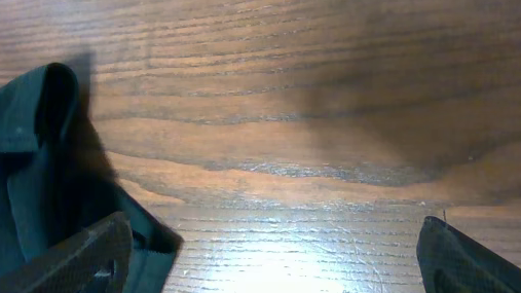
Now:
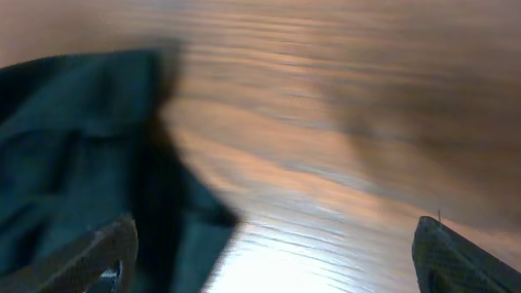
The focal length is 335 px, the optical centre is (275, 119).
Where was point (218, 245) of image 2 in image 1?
[161, 268]
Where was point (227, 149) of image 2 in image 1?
[154, 164]
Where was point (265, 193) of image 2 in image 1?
[201, 203]
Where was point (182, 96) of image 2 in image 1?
[99, 116]
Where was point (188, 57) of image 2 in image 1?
[98, 73]
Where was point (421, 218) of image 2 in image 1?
on the gripper
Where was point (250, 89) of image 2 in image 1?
[167, 96]
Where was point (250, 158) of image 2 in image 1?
[179, 169]
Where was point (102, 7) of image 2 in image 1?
out of view
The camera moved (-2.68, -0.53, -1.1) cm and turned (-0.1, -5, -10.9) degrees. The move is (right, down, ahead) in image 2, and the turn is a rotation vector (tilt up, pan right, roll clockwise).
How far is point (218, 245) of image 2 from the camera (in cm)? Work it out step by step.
Match in image 1: (161, 268)
Lens distortion: small
With the camera's turn undone = (161, 268) rotated by (0.1, 5, 10.9) degrees = (168, 242)
Parallax in x = 168 − 218 = -50 px
Pixels from centre = 168 − 275 = -107 px
Depth = (focal length × move right − pixels from centre × move ahead) / parallax = (335 × (-2.68) − (-107) × (-1.1)) / (-50) = (-897.8 − 117.7) / (-50) = -1015.5 / (-50) = 20.3 cm
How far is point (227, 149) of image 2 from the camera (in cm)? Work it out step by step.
Match in image 1: (154, 164)
Lens distortion: small
With the camera's turn undone = (154, 164) rotated by (0.1, 5, 10.9) degrees = (180, 142)
Parallax in x = 180 − 227 = -47 px
Pixels from centre = 180 − 275 = -95 px
Depth = (focal length × move right − pixels from centre × move ahead) / parallax = (335 × (-2.68) − (-95) × (-1.1)) / (-47) = (-897.8 − 104.5) / (-47) = -1002.3 / (-47) = 21.3 cm
